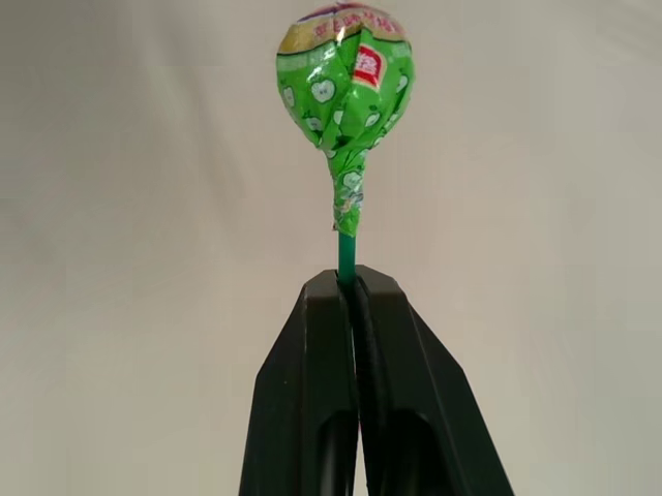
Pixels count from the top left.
In camera coordinates, the spot at pixel x=192, y=116 has a depth of seventeen centimetres.
Straight-line distance, the spot at pixel x=212, y=115 to the spot at pixel x=500, y=473: sixteen centimetres.
The camera depth at the spot at pixel x=371, y=110 is nine centimetres.
The spot at pixel x=221, y=199 and the spot at pixel x=461, y=392 sit about thirteen centimetres from each other.
The distance between the camera and the spot at pixel x=221, y=199 comes out to sixteen centimetres.
